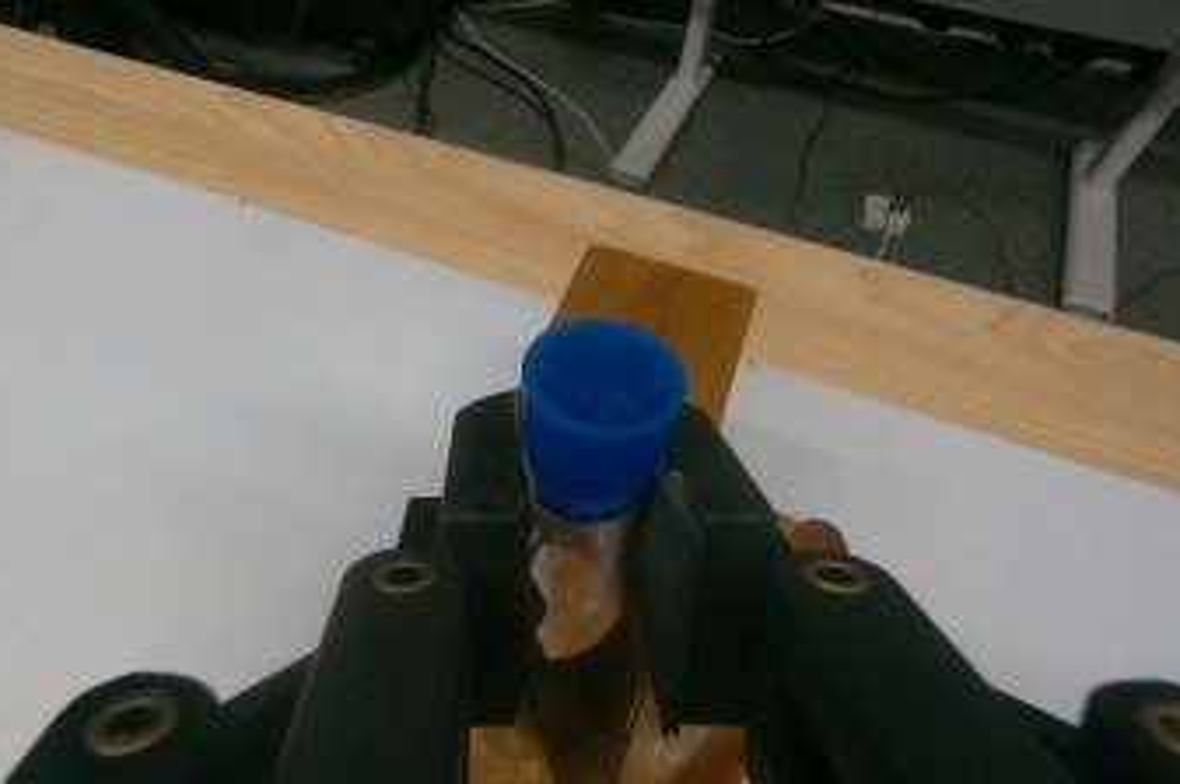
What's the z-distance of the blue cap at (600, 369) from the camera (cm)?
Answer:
Depth: 8.3 centimeters.
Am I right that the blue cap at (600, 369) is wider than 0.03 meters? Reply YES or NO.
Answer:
NO.
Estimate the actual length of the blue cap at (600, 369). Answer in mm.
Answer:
My estimate is 22 millimeters.
